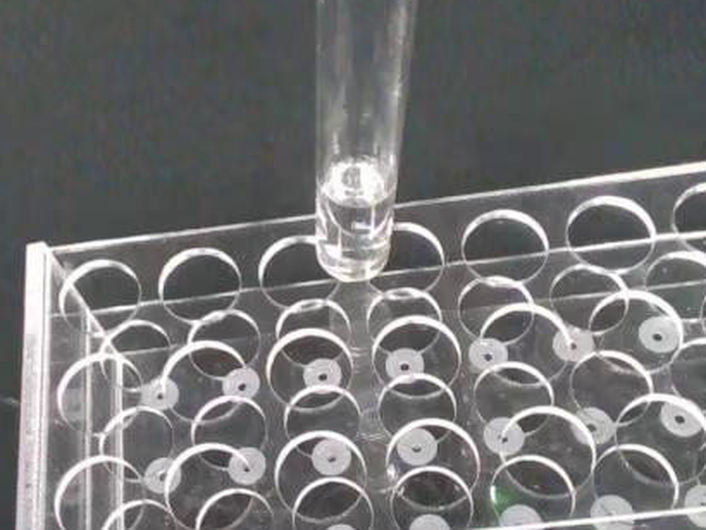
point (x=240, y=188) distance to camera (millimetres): 337
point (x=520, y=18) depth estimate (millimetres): 363
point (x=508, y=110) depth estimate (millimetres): 346
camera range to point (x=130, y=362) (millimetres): 298
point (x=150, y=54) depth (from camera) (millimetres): 363
